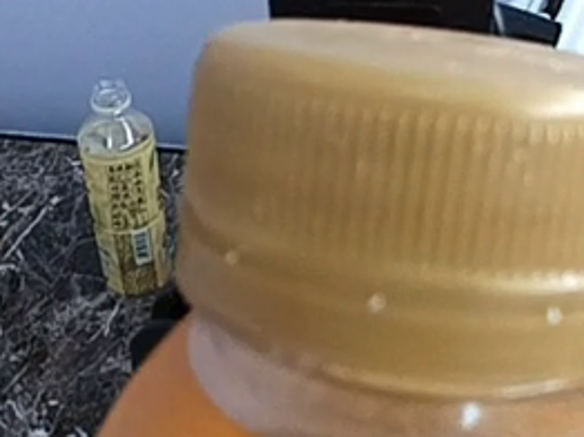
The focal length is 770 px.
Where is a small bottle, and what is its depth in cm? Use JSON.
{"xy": [119, 137], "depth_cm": 57.0}
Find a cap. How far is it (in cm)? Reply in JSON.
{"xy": [440, 215], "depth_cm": 5.8}
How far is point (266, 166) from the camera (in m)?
0.062
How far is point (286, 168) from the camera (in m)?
0.061
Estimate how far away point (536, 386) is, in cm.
6.1
